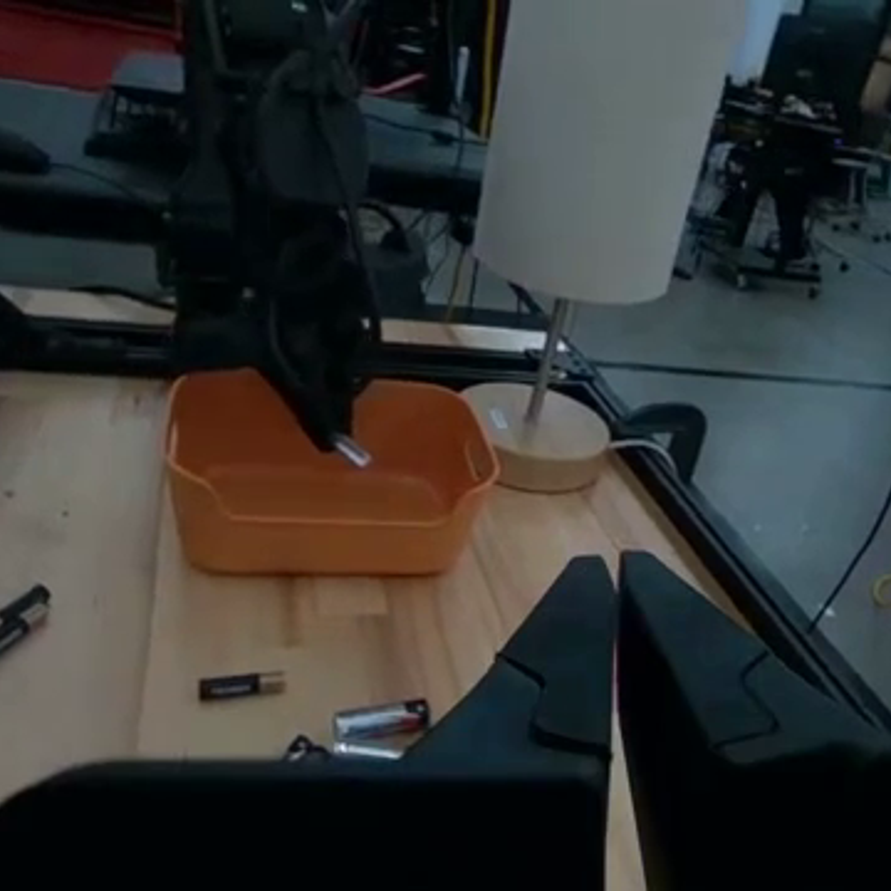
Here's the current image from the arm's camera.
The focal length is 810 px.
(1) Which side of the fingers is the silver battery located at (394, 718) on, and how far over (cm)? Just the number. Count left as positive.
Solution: 7.3
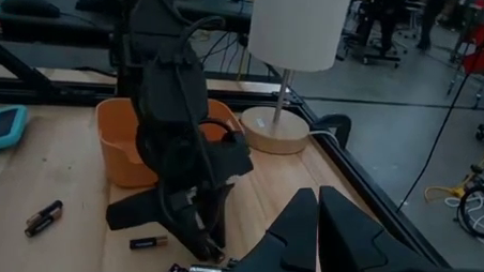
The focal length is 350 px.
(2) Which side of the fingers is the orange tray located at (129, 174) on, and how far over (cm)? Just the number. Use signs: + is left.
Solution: 20.7
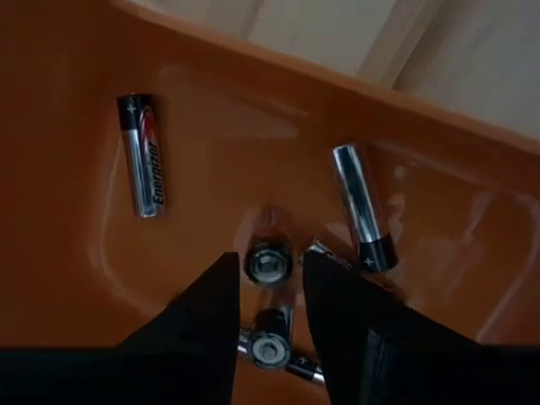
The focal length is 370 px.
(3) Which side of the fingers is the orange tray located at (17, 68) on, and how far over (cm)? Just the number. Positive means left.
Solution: 7.1
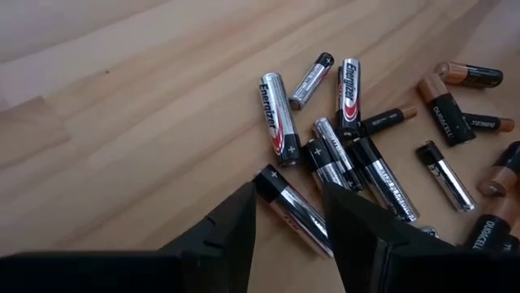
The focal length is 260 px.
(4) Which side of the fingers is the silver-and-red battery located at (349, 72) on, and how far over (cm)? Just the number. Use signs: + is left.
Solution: -4.2
